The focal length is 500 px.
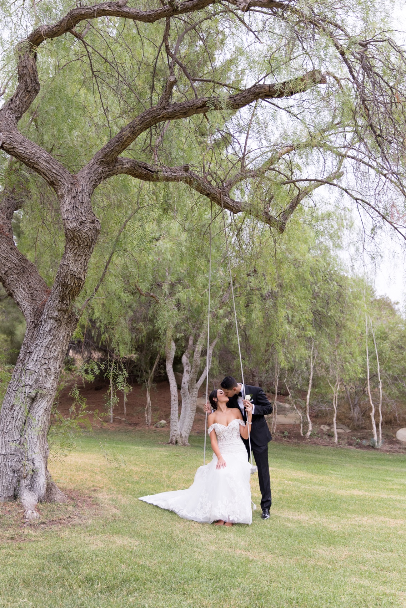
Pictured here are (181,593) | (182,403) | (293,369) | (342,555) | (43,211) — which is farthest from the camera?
(293,369)

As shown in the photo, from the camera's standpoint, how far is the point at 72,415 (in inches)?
217

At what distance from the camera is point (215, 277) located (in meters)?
10.6

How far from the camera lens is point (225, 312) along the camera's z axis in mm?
12758

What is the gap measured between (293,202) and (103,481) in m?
4.47

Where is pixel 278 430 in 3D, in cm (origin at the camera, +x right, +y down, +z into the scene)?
(288, 484, 1916)

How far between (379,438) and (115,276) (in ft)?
44.5

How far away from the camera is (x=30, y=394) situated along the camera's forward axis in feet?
15.9

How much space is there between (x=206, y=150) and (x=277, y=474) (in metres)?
6.34

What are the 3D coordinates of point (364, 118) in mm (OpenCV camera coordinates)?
(1361, -1569, 4222)

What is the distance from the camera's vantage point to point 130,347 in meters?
14.3

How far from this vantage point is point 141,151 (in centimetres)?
638

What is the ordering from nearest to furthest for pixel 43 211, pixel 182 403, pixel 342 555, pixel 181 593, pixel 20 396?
pixel 181 593 → pixel 342 555 → pixel 20 396 → pixel 43 211 → pixel 182 403

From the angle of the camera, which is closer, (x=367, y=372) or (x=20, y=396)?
(x=20, y=396)

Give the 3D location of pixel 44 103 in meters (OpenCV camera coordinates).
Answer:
(-2.00, -2.53, 6.34)

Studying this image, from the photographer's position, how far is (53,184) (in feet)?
16.5

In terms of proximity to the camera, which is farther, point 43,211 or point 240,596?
point 43,211

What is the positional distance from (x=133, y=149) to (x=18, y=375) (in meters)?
3.22

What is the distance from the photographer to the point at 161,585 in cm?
311

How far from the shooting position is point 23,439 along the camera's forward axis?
4.84 metres

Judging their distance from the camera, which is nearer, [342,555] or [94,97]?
[342,555]

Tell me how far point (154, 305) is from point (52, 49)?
280 inches

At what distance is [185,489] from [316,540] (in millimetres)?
2473
